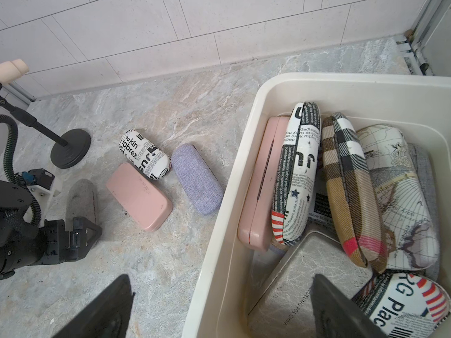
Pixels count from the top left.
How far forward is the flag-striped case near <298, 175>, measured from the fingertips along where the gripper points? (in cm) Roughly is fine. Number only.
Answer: 12
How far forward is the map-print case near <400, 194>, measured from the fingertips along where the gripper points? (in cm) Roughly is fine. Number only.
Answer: 11
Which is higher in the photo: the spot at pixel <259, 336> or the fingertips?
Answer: the fingertips
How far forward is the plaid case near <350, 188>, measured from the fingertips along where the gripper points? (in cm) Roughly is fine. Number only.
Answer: 10
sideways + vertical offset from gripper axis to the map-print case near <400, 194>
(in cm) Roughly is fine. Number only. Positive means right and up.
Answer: +18, -3
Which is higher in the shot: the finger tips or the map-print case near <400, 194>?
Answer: the map-print case near <400, 194>
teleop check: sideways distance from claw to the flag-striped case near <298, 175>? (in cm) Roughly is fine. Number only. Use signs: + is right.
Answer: +8
